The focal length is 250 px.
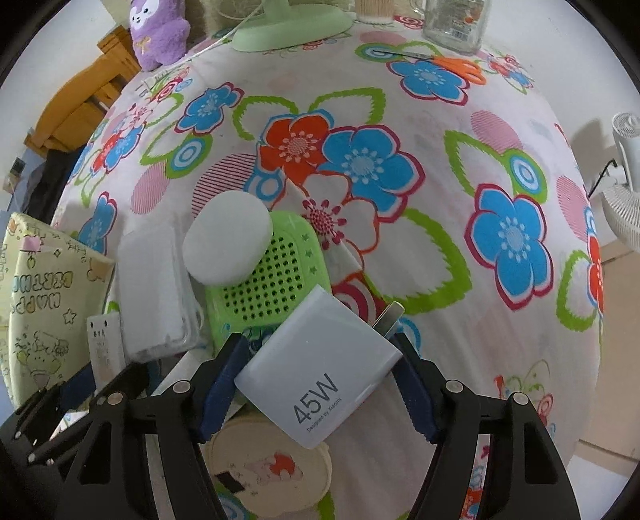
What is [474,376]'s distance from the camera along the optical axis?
0.11 m

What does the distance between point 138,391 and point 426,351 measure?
0.17 metres

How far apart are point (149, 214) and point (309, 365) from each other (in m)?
0.18

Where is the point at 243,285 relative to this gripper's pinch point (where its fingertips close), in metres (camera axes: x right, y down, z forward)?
(-0.043, -0.030, 0.004)

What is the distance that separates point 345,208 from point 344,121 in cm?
7.8

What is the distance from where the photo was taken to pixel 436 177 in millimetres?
140

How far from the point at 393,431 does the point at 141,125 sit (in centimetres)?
39.9

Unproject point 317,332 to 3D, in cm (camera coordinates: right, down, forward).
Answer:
(0.0, 2.2, 9.2)

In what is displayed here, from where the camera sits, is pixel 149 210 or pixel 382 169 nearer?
pixel 382 169

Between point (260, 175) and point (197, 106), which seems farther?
point (197, 106)

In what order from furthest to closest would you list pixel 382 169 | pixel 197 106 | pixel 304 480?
1. pixel 197 106
2. pixel 382 169
3. pixel 304 480

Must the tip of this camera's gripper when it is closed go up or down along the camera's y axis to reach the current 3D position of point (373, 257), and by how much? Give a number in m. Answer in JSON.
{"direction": "up", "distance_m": 0.045}

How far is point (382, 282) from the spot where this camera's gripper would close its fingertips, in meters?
0.05

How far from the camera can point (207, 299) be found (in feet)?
0.44

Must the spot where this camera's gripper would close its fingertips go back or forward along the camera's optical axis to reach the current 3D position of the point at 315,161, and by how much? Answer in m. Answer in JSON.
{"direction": "forward", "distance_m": 0.025}

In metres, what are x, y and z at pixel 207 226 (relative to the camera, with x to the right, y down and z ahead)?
(-0.061, -0.026, 0.124)

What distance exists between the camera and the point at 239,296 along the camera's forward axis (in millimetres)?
132

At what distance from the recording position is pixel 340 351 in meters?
0.09

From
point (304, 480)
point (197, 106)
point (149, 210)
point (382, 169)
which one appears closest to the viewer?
point (304, 480)

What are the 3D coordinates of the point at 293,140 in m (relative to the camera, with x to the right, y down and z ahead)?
(-0.018, -0.098, 0.161)

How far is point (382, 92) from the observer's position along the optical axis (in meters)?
0.16

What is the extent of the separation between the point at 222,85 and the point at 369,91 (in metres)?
0.16

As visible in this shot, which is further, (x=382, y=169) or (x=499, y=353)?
(x=382, y=169)

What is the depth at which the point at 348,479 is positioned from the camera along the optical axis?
0.352 ft

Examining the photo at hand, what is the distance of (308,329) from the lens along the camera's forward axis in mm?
93

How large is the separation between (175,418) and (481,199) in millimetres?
194

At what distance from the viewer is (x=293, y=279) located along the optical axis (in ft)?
0.43
